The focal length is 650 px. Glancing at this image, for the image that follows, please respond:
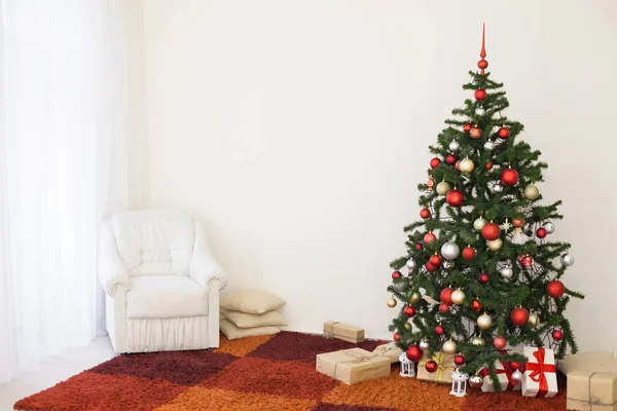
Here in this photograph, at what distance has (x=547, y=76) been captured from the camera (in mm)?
4211

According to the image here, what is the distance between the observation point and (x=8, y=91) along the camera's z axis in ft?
12.3

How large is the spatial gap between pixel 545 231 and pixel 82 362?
110 inches

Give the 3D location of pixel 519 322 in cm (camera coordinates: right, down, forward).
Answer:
(107, 59, 333)

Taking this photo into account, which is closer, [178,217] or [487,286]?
[487,286]

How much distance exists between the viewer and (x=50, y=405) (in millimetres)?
3117

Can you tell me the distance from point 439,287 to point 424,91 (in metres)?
1.52

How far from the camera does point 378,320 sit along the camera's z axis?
15.1ft

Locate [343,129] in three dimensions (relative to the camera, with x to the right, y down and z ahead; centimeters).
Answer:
(25, -54, 466)

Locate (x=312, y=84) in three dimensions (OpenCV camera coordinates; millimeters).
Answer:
(26, -871, 4719)

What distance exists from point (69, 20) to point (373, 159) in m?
2.22

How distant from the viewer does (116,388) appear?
11.1ft

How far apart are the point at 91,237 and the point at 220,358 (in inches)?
49.7

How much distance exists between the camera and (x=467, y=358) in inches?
135

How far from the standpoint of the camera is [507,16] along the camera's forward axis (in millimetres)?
4262

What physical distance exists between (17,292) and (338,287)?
6.93 ft

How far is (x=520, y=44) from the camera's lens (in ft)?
13.9

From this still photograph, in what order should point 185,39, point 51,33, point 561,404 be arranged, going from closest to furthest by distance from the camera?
1. point 561,404
2. point 51,33
3. point 185,39

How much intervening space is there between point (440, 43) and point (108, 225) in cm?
258

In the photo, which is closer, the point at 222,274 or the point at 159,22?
the point at 222,274

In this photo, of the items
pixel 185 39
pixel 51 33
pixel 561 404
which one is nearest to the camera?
pixel 561 404

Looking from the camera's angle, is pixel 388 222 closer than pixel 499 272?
No

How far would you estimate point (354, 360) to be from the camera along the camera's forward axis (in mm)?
3666
